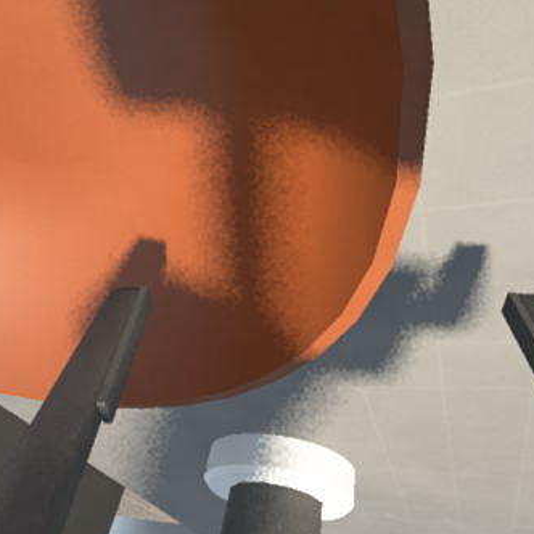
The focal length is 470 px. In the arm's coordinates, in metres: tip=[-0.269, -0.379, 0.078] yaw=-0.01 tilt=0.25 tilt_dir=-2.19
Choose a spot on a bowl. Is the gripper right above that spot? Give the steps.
Bowl: at (87, 108)
Going straight down, the gripper lands at: (337, 200)
Error right in the picture: about -0.063 m
Error up in the picture: about 0.025 m
Picture right, in the arm's axes = (cos(yaw), sin(yaw)) = (cos(-0.01), sin(-0.01)) = (1.000, -0.010)
Picture up, in the arm's axes = (-sin(yaw), cos(yaw)) = (0.010, 1.000)
Move = error right * picture right + error up * picture up = -0.063 * (1.000, -0.010) + 0.025 * (0.010, 1.000) = (-0.063, 0.026) m
Goal = tip + move = (-0.269, -0.379) + (-0.063, 0.026) = (-0.332, -0.353) m
Length of the move = sqrt((-0.063)^2 + 0.026^2) = 0.068 m
Lined up (within 0.02 m)? 0.068 >= 0.02, so no
